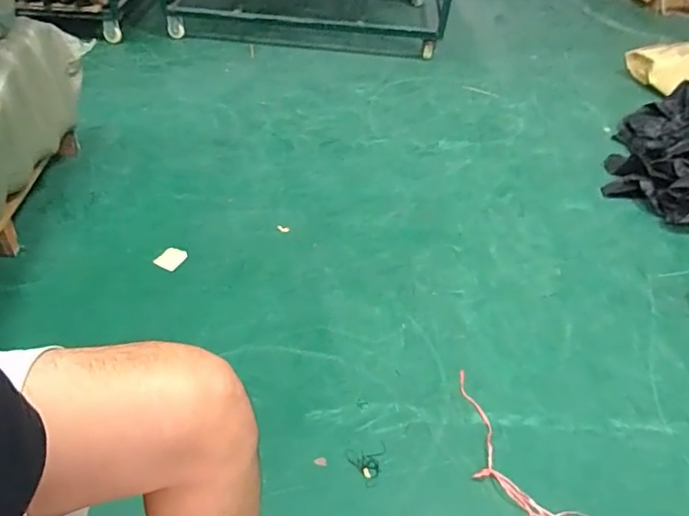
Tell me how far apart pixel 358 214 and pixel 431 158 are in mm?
411

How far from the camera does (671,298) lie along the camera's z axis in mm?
1378

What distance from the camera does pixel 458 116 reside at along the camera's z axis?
199.0cm

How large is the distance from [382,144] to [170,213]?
2.515 feet

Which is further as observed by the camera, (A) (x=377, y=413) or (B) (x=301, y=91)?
(B) (x=301, y=91)

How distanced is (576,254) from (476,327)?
1.382 feet

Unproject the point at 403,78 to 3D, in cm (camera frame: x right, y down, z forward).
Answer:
(22.1, -69.5, 216.1)

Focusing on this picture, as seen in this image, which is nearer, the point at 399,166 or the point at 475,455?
the point at 475,455

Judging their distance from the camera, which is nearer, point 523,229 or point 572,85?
point 523,229

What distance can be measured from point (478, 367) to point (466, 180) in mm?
725

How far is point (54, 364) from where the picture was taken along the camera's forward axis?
42.8 centimetres

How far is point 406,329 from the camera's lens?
3.934ft

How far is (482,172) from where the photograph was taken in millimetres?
1727

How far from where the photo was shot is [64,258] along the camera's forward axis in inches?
49.07

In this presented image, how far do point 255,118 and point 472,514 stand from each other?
141.4 cm

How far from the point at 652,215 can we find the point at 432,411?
3.211 ft

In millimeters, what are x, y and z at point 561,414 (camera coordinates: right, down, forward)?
(428, 314, 1073)

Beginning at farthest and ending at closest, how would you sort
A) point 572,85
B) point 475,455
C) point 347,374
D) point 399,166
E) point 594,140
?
point 572,85
point 594,140
point 399,166
point 347,374
point 475,455

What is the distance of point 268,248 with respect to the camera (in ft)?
4.444

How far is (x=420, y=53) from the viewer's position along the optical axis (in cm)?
230.8

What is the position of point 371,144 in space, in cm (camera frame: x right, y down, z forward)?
(8.3, -37.6, 182.3)

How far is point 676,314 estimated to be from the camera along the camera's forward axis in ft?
4.379

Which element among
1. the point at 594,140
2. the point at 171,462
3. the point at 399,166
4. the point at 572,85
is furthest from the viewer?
the point at 572,85
